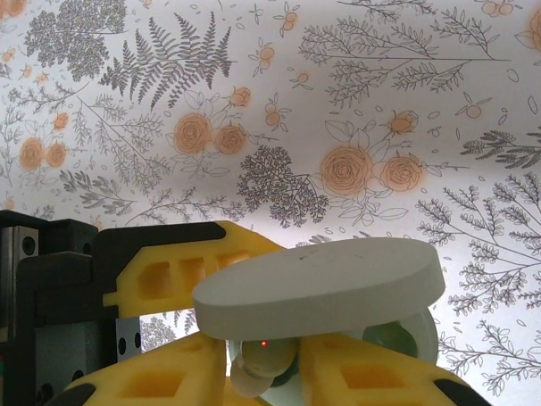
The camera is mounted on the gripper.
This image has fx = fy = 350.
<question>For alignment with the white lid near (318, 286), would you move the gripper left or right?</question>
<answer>right</answer>
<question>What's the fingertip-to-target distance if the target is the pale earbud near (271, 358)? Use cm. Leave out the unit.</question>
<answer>0.7</answer>
